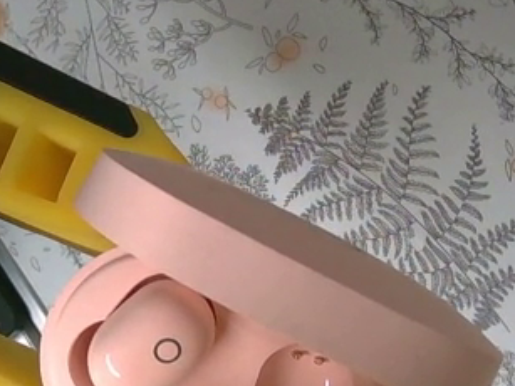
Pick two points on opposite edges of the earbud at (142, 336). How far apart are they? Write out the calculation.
Real size: about 1.4 cm
Edge pixels: (116, 310), (183, 377)
Apparent size = sqrt((183 - 116)^2 + (377 - 310)^2) = 95 px
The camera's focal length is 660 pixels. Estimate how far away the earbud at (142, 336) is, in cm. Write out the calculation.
Distance = focal length * real size / apparent size = 660 * 1.4 / 95 = 9.7 cm
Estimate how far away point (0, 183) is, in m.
0.107
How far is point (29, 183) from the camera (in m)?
0.110
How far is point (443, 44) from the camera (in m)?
0.309
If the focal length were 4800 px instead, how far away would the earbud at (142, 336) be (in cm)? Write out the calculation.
Distance = focal length * real size / apparent size = 4800 * 1.4 / 95 = 70.7 cm
